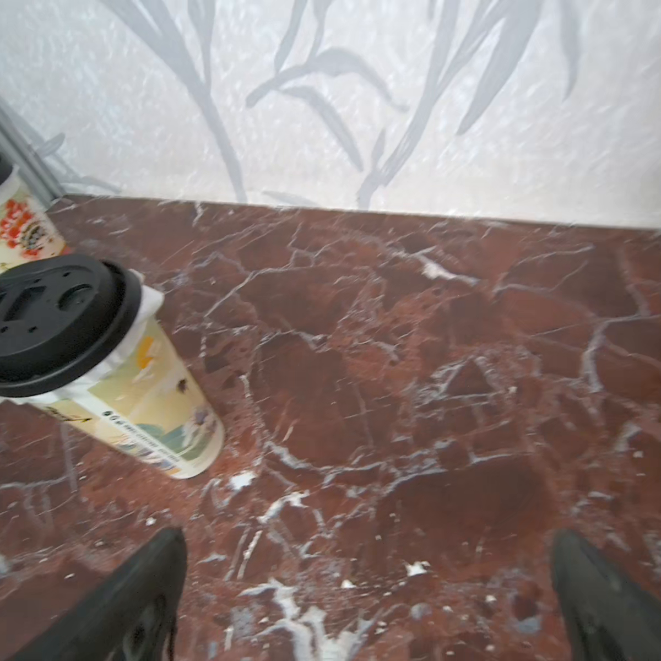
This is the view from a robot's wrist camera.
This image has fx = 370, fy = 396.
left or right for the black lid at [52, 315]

Left

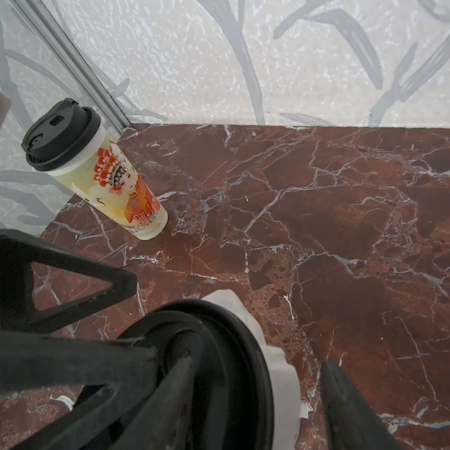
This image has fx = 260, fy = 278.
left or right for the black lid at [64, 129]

Left

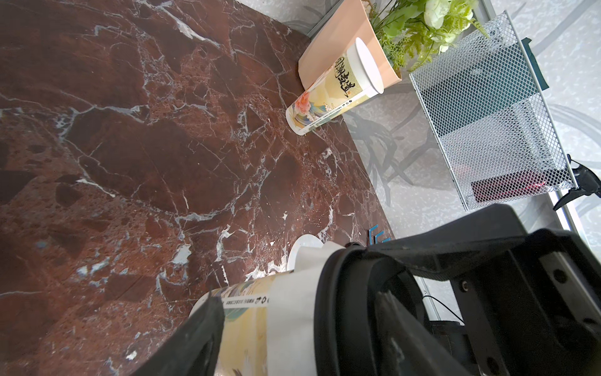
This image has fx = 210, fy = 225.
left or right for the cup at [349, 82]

Right

